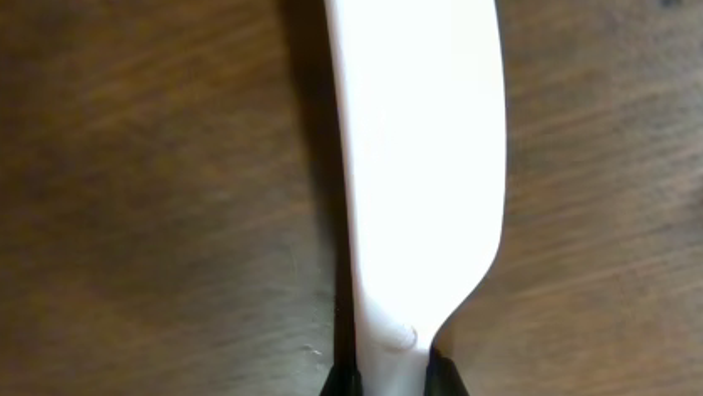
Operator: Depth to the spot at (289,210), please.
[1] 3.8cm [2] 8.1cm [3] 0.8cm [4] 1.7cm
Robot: [2] 8.1cm
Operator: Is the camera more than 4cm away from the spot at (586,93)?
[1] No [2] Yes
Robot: [2] Yes
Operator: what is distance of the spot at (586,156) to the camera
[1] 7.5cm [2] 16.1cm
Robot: [1] 7.5cm
